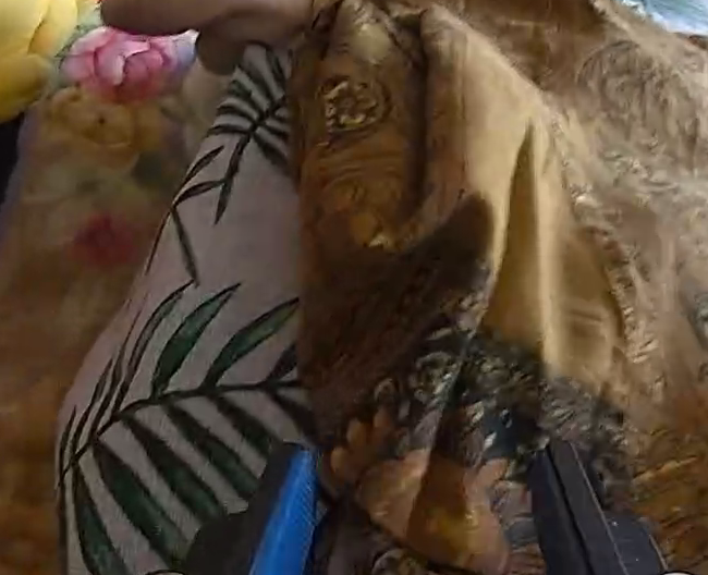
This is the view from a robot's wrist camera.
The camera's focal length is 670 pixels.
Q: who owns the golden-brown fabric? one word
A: Unknown
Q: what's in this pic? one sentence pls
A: A close-up of patterned fabrics, one pale with green leaves and one golden-brown and ornate, with gripper jaws at the bottom and what looks like part of a hand at the top left.
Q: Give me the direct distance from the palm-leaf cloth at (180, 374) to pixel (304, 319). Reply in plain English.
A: 0.031 m
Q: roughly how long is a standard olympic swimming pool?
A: An Olympic pool is 50 meters long.
